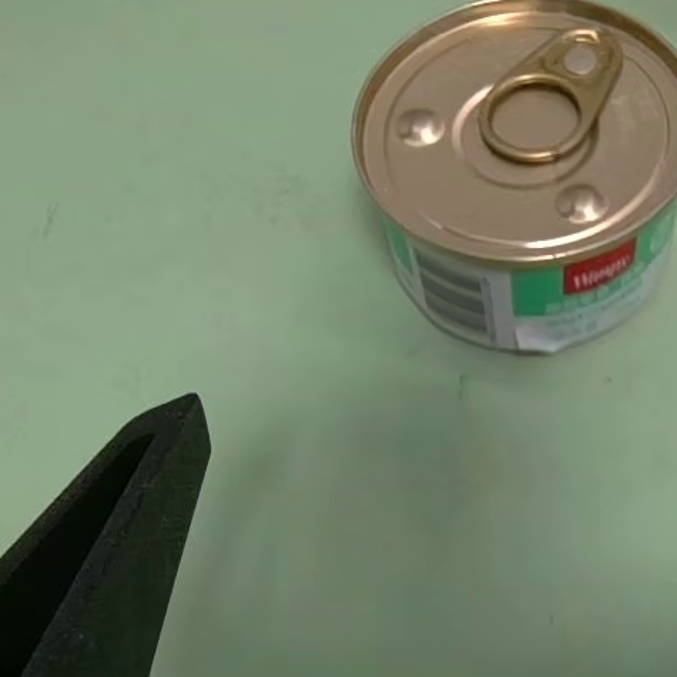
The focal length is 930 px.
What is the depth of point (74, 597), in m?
0.084
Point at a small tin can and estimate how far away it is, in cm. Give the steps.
Pixel: (529, 110)
Edges: (354, 121), (675, 213)
Size in the image = √((675 - 354)² + (213 - 121)²) = 334 px
Physical size ≈ 6.5 cm
Distance = focal length × physical size / size in the image = 930 × 6.5 / 334 = 18.1 cm
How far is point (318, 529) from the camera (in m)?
0.185
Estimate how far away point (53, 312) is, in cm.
21.2
